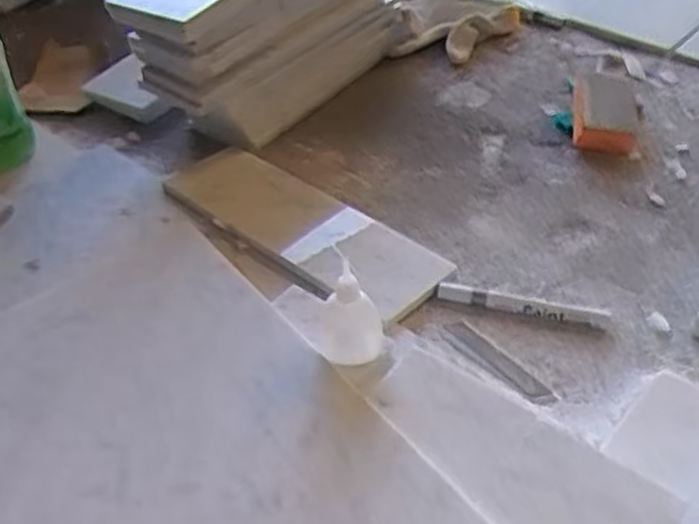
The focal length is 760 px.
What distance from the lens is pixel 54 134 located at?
910mm

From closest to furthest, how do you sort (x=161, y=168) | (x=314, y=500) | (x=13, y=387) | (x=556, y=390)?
(x=314, y=500) → (x=13, y=387) → (x=556, y=390) → (x=161, y=168)

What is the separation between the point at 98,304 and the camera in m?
0.596

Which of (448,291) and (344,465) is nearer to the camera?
(344,465)

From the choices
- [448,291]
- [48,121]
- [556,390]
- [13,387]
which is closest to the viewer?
[13,387]

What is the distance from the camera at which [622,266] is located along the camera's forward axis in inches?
27.31

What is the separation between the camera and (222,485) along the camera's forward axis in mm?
478

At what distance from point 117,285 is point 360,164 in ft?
1.007

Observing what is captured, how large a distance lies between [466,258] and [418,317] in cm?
9.3

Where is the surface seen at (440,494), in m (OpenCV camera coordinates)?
(0.055, 0.140, 0.463)

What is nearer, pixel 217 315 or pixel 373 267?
pixel 217 315

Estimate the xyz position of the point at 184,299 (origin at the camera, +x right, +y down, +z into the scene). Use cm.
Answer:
(-13.0, 2.9, 59.5)

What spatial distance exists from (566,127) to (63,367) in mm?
553

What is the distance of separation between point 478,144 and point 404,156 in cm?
8.1

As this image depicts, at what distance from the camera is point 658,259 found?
27.41 inches

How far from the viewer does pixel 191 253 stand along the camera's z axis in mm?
649

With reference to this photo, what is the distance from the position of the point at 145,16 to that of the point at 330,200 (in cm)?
25.4

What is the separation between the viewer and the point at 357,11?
86.1 cm

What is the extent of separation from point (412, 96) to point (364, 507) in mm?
567

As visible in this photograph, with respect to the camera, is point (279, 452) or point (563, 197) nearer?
point (279, 452)

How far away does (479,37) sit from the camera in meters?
0.948

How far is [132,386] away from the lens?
0.538m

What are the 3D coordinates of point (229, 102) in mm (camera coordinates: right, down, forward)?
(-125, -165, 787)
